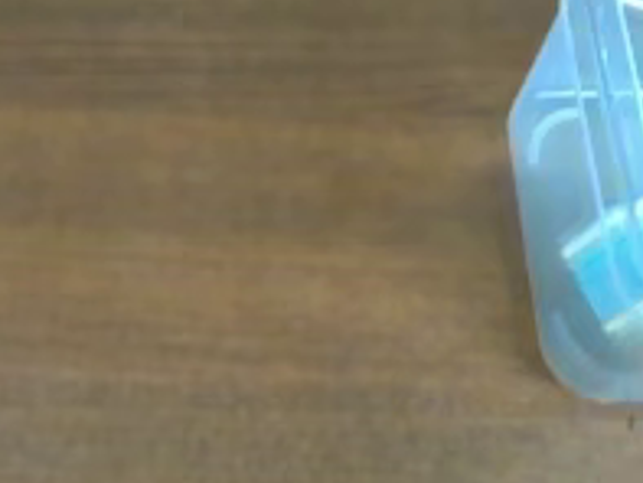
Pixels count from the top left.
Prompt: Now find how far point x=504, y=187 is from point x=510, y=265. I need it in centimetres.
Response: 2.9 cm

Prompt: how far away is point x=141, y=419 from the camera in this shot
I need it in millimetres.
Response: Its depth is about 315 mm.

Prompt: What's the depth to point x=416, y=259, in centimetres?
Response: Its depth is about 35.4 cm.

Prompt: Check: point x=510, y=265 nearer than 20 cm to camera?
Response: nope

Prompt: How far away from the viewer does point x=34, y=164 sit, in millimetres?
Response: About 346 mm from the camera.

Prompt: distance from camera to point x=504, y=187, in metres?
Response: It's about 0.372 m away.

